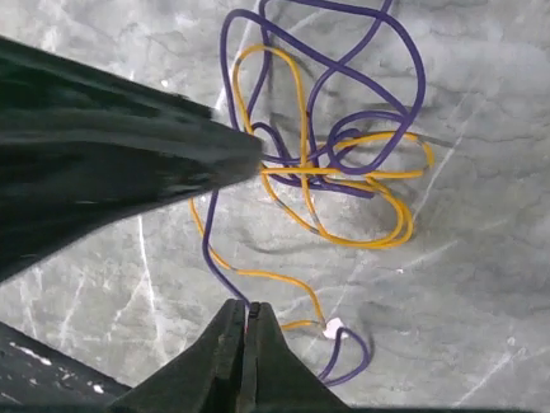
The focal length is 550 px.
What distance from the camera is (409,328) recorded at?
184 mm

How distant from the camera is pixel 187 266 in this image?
0.223 metres

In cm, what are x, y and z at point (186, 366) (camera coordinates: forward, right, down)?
(9.3, -1.5, 2.7)

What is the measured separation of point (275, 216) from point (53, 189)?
12.4 cm

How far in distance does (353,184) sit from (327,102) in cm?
2.7

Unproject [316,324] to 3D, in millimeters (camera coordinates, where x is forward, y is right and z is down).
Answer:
(201, 15, 44)

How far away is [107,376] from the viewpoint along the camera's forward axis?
272 mm

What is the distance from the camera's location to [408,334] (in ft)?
0.606

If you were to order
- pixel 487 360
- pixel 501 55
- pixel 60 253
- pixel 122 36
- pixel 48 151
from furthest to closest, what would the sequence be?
pixel 60 253
pixel 122 36
pixel 487 360
pixel 501 55
pixel 48 151

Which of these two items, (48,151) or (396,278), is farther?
(396,278)

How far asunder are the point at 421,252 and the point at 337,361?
0.055m

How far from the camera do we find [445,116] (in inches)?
6.31

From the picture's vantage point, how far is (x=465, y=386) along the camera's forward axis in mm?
180

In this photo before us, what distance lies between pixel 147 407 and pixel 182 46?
5.83 inches

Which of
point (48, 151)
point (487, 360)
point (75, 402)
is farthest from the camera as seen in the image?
point (75, 402)

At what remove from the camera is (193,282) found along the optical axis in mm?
224

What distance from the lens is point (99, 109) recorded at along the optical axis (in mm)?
67

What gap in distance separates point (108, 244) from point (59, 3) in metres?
0.099

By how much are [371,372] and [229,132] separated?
13.8cm

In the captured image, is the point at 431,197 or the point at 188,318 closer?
the point at 431,197

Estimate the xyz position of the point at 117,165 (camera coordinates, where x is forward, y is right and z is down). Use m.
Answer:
(0.076, -0.022, -0.005)

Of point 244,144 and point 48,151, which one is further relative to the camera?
point 244,144

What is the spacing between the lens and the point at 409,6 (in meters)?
0.157
